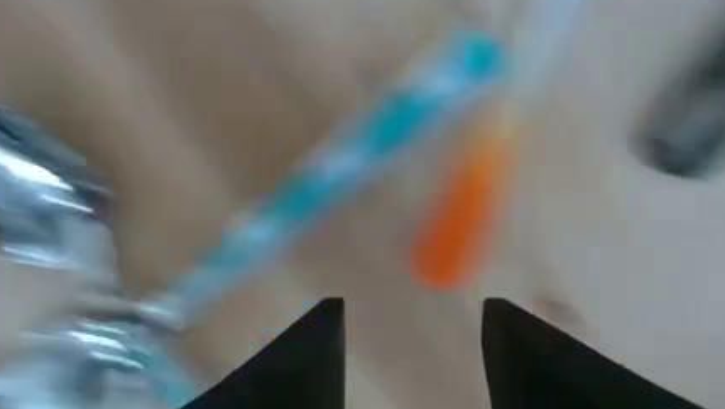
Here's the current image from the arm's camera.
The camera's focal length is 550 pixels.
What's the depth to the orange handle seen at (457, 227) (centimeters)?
14.4 cm
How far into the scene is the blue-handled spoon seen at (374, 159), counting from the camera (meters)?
0.138 m
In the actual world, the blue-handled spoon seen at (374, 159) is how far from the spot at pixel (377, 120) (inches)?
0.4 in
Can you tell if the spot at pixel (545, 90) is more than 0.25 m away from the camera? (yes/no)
No
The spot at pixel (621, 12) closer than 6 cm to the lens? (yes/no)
No
